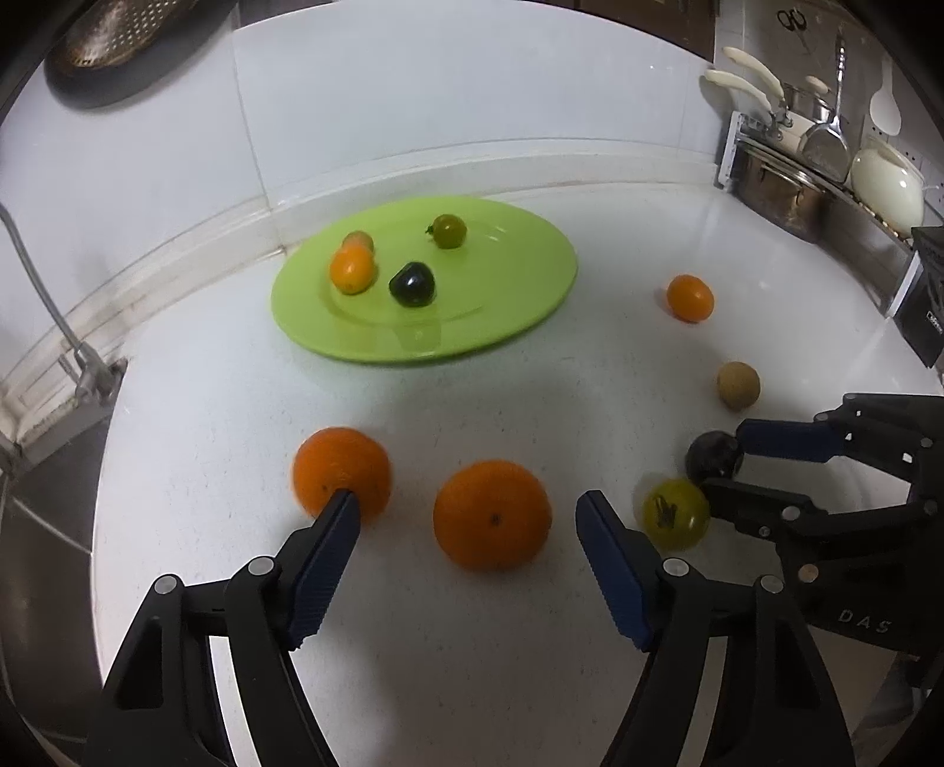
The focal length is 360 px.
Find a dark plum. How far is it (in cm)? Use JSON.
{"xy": [412, 284], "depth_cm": 20.7}
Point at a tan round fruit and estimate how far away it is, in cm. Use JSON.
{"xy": [738, 386], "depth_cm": 15.7}
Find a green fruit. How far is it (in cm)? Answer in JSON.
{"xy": [676, 514], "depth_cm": 11.6}
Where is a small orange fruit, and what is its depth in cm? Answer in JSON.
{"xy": [689, 298], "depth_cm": 20.1}
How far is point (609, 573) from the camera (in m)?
0.086
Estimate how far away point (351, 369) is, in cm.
19.7
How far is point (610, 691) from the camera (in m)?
0.094
